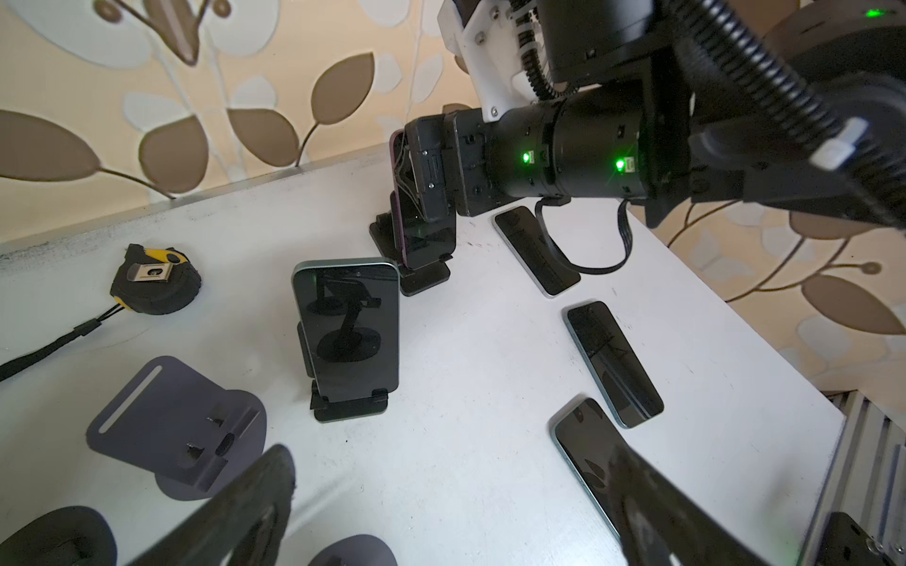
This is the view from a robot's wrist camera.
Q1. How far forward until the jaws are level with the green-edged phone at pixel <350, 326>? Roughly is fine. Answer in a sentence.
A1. Along where the gripper points, the separation between its tips and the green-edged phone at pixel <350, 326> is 14 centimetres.

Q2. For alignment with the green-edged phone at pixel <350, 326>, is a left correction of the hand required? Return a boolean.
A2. true

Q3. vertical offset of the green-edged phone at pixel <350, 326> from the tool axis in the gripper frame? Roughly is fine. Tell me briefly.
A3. Move the gripper 5 centimetres down.

